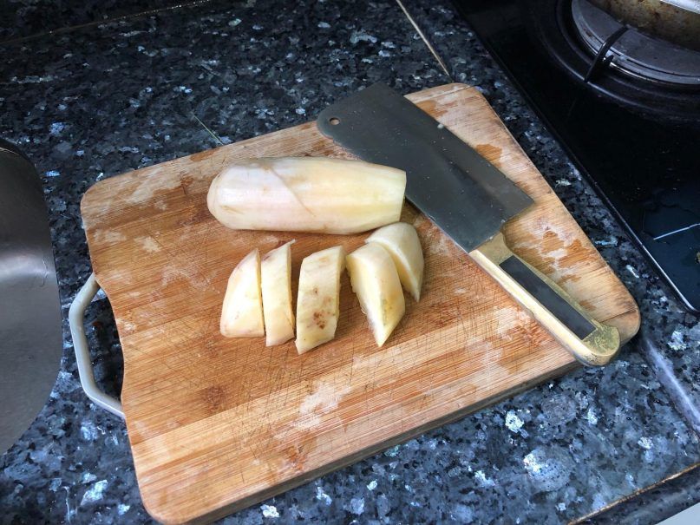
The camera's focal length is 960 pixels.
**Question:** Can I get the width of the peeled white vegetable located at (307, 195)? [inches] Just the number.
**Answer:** 2.1

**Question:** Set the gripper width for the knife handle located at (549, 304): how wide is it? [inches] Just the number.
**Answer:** 1.1

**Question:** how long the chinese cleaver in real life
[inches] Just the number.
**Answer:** 11.1

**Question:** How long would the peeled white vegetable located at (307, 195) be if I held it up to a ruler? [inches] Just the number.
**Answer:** 5.7

